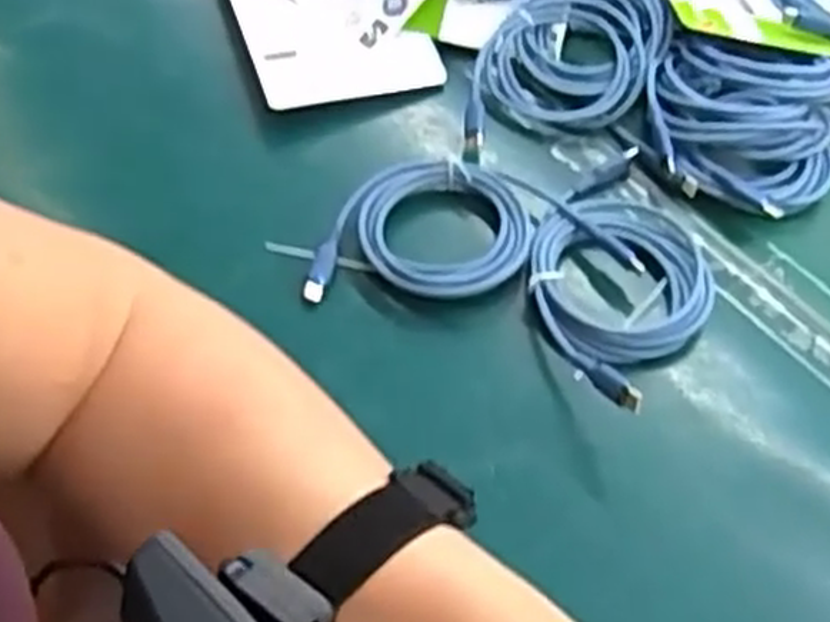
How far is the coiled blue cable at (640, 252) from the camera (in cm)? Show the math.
Edge pixels: (552, 202), (673, 356)
Physical size ≈ 9.0 cm
Size in the image = sqrt((673 - 552)^2 + (356 - 202)^2) = 196 px
Focal length ≈ 1040 px
Depth = focal length * physical size / size in the image = 1040 * 9.0 / 196 = 47.8 cm
